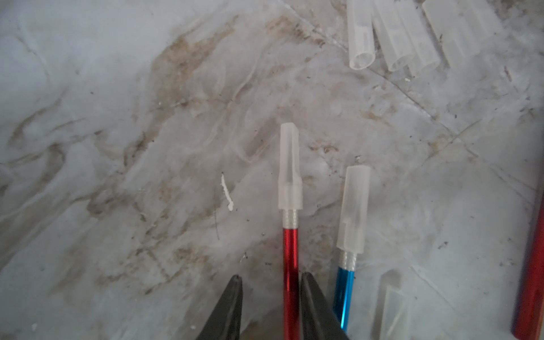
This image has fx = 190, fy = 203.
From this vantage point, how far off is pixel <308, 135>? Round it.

10 centimetres

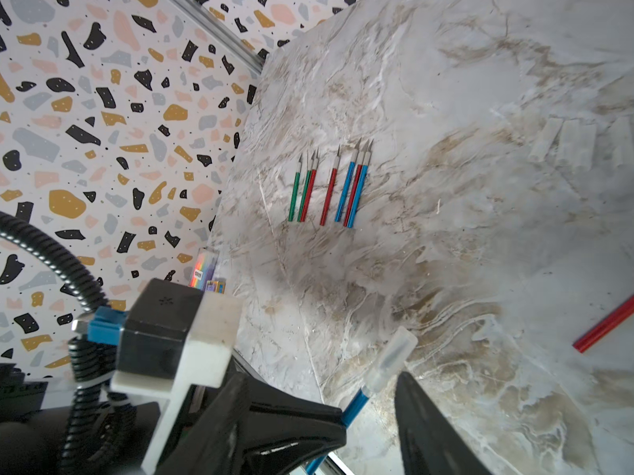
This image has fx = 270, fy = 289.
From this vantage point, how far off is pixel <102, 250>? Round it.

66 centimetres

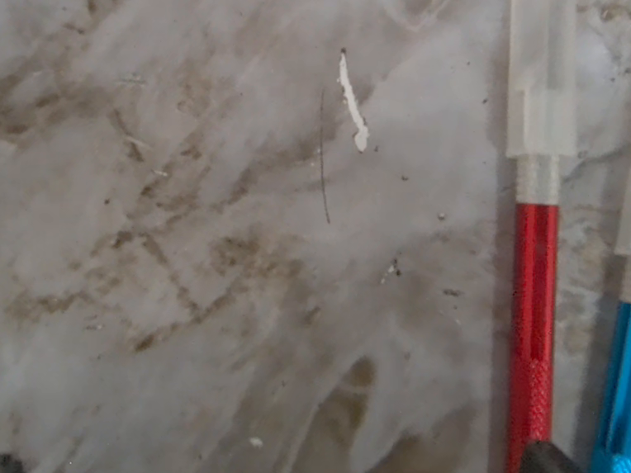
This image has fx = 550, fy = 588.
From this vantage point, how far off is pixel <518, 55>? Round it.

12 centimetres

